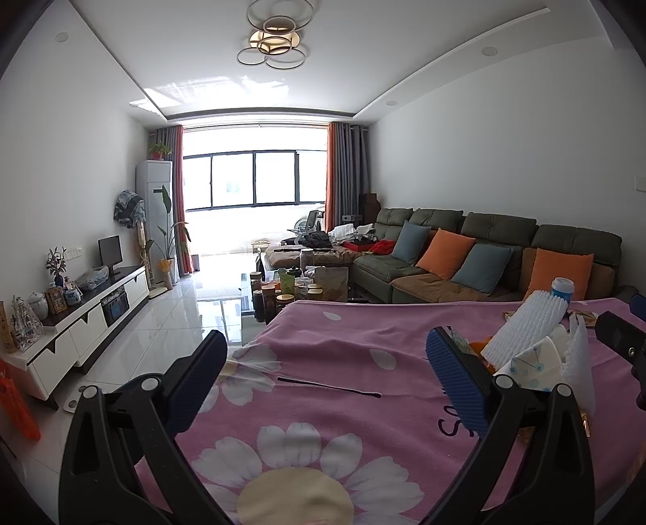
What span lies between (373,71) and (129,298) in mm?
3378

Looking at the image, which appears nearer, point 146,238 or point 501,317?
point 501,317

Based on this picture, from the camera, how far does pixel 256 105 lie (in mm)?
2928

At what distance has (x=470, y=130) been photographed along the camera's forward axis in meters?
1.837

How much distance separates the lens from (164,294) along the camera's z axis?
2.524m

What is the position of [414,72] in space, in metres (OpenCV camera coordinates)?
(0.924, -1.997, 1.965)

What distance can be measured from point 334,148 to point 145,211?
2936 mm

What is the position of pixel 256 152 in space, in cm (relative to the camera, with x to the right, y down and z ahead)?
(-141.7, -214.3, 453.2)

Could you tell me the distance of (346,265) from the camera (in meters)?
2.569

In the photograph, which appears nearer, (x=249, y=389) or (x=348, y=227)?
(x=249, y=389)

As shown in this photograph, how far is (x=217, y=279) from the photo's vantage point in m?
3.186

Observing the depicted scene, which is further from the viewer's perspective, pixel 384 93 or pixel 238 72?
pixel 384 93

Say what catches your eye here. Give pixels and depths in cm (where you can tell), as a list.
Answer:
- white TV cabinet (93, 318)
- low glass table (254, 331)
- thin black stick (329, 387): 25.6 cm
- foam nets (525, 326)
- pink flowered cloth (323, 423): 19.9 cm

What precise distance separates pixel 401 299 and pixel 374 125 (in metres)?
3.090

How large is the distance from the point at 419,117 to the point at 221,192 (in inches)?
150.59

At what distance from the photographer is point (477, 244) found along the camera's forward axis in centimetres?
158.3

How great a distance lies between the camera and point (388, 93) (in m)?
2.506

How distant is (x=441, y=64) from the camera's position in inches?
64.45
